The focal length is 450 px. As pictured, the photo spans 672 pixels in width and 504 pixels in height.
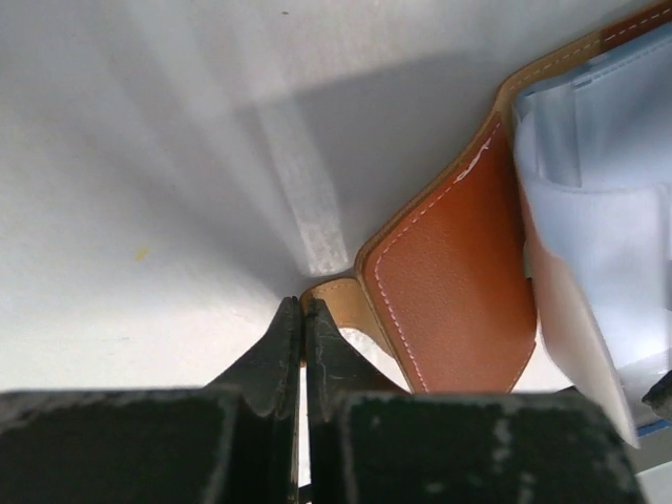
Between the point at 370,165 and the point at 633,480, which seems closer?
the point at 633,480

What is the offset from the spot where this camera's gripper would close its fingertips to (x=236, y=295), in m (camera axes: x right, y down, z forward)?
(-0.023, -0.004, 0.001)

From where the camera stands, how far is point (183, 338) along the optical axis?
15.5cm

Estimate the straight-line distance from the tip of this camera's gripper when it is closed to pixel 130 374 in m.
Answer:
0.070

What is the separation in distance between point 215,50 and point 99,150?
1.54 inches

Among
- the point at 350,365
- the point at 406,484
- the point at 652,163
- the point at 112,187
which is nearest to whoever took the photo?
the point at 406,484

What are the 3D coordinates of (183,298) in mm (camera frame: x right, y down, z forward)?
(-50, 15, 145)

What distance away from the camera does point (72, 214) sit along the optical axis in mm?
119

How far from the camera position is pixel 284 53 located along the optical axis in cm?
11.0

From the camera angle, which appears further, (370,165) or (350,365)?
(370,165)

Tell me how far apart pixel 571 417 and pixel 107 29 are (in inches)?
4.39

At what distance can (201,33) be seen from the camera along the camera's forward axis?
102 millimetres

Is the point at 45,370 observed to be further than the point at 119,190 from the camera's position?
Yes

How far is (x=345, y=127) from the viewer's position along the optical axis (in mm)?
125

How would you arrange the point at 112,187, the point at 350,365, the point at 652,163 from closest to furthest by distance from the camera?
the point at 350,365, the point at 112,187, the point at 652,163

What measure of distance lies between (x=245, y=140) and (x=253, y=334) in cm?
7.4

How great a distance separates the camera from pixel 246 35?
105 mm

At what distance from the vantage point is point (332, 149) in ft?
0.420

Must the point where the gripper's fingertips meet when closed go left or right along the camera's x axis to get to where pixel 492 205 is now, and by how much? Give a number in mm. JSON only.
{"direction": "right", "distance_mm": 54}

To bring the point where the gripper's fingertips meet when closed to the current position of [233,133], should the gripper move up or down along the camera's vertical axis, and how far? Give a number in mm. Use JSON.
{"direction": "up", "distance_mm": 50}

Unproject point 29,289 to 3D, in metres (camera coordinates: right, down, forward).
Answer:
(-0.092, 0.011, 0.129)

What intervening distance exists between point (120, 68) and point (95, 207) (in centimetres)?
3.8

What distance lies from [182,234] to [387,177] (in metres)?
0.064

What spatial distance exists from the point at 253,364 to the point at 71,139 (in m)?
0.073

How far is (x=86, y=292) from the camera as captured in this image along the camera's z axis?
0.134 metres

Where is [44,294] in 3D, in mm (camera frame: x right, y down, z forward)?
(-88, 13, 131)

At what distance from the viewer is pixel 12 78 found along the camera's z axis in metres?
0.097
